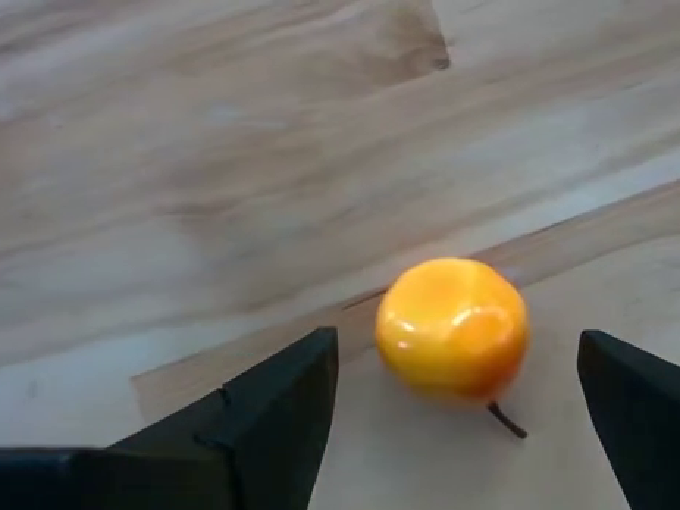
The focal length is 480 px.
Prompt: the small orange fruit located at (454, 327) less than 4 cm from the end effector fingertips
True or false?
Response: True.

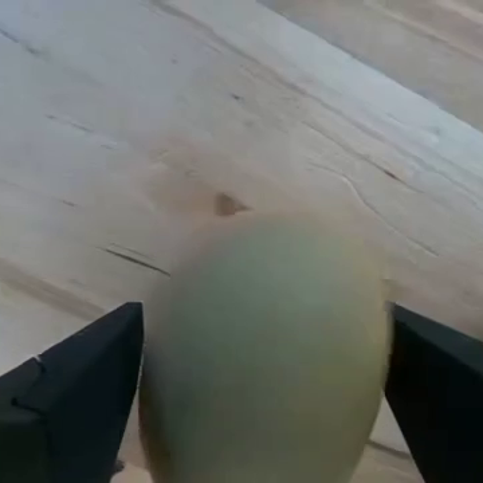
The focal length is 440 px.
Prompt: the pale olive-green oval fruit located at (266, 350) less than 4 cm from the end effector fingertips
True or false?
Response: True.

